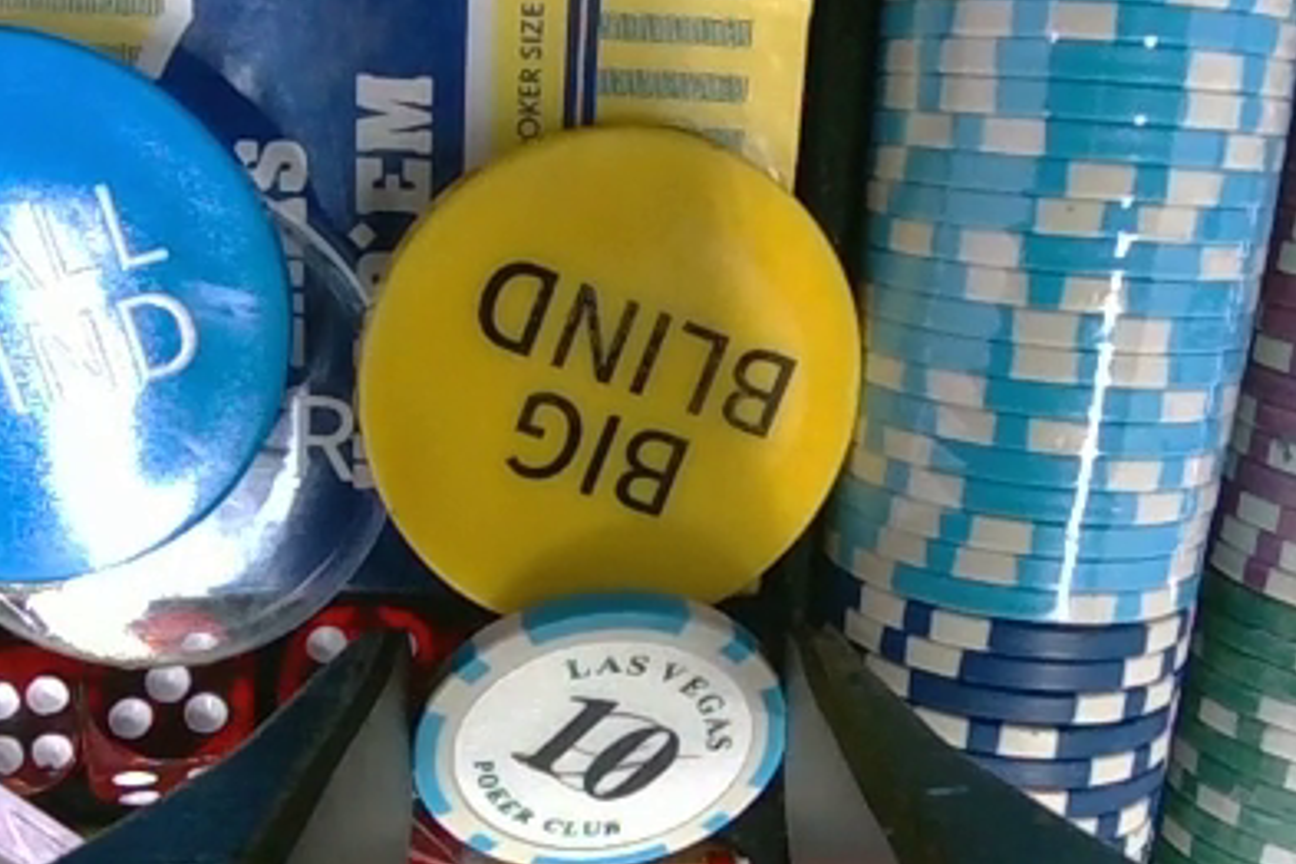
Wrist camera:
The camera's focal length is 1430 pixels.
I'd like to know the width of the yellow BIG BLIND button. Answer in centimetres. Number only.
4.9
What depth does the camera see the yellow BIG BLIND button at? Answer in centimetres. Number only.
13.5
